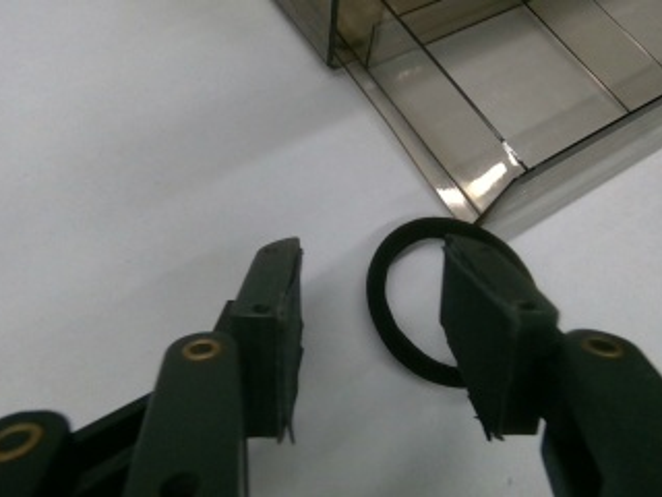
In this image, the depth of pixel 276,346 is roughly 0.069 meters.
From the viewpoint of this photo, pixel 253,286 is 0.078 meters away.
The 3D distance between pixel 253,286 and pixel 195,220 comes to 0.058 meters.
